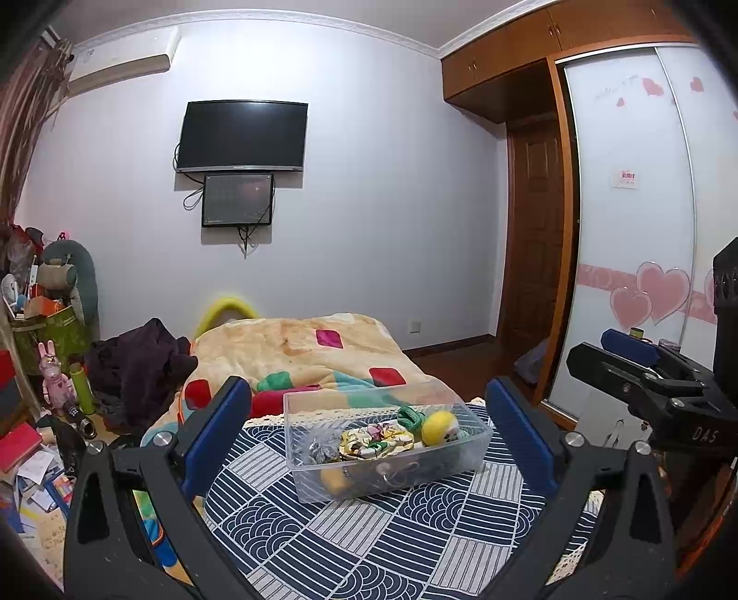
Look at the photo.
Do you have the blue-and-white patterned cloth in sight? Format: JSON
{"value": true}

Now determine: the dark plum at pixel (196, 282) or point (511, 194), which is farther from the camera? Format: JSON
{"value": null}

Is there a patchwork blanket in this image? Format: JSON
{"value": true}

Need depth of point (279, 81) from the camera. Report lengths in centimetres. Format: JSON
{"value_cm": 128.9}

